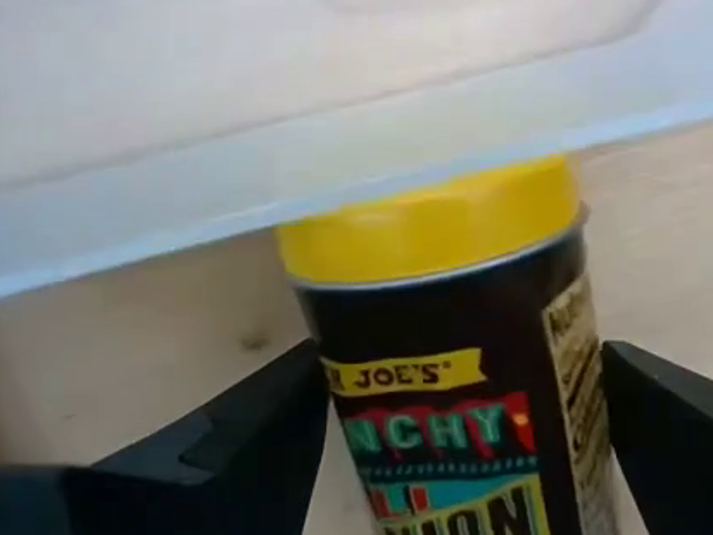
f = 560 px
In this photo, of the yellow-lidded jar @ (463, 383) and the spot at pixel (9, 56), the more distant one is the spot at pixel (9, 56).
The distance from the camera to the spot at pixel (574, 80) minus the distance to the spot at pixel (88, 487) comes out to three inches.
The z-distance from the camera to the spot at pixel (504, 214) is three inches.
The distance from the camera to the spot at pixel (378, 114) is five inches.
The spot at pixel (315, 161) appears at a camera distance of five inches.
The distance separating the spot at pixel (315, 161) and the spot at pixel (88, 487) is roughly four inches.
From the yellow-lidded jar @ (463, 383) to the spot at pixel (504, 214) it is one inch.
